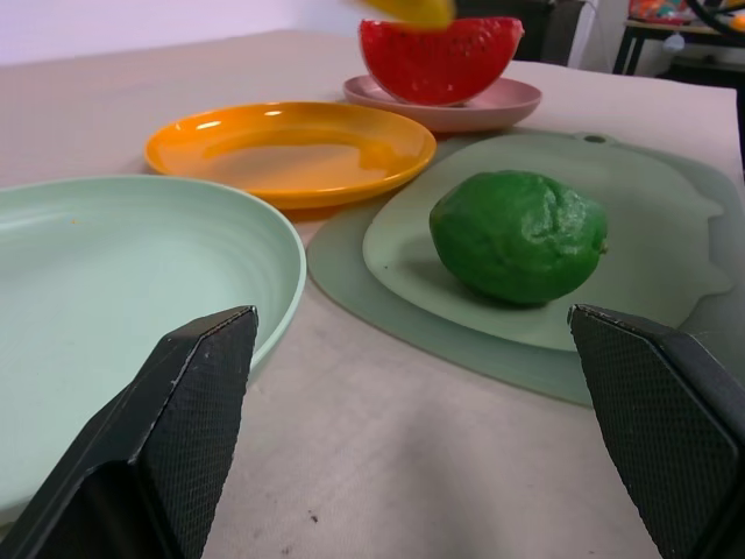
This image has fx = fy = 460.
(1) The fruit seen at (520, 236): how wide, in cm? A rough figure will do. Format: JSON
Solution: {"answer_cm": 6}
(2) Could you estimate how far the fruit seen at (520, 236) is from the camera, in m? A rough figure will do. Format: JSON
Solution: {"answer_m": 0.16}
